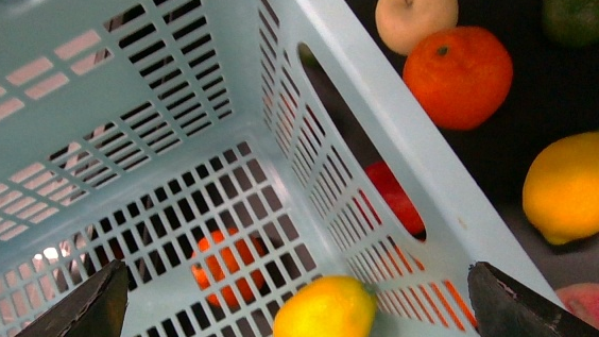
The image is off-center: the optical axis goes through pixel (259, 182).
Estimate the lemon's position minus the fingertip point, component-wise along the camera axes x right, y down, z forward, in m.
(0.036, 0.070, 0.181)
